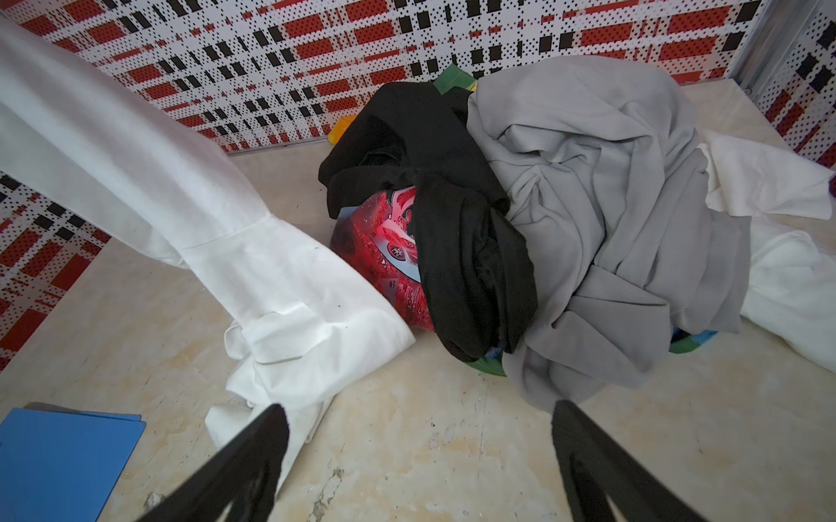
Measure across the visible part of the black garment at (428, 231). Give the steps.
Real size ~ 27.8 cm
Opposite edges: (376, 93), (477, 358)
Size in the image = sqrt((477 - 376)**2 + (358 - 93)**2) = 284 px
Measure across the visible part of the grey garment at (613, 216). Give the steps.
Real size ~ 24.1 cm
Opposite edges: (590, 56), (639, 384)
Size in the image = sqrt((639 - 590)**2 + (384 - 56)**2) = 332 px
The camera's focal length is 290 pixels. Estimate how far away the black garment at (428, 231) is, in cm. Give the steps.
Distance = focal length * real size / size in the image = 290 * 27.8 / 284 = 28.4 cm
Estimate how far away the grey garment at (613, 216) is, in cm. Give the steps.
Distance = focal length * real size / size in the image = 290 * 24.1 / 332 = 21.1 cm
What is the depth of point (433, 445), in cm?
27.0
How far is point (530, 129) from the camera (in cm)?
24.1
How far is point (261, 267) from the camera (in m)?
0.223
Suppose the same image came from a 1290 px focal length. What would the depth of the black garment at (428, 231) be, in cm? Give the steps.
Distance = focal length * real size / size in the image = 1290 * 27.8 / 284 = 126.3 cm
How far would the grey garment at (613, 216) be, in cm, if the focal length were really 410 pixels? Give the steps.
Distance = focal length * real size / size in the image = 410 * 24.1 / 332 = 29.8 cm
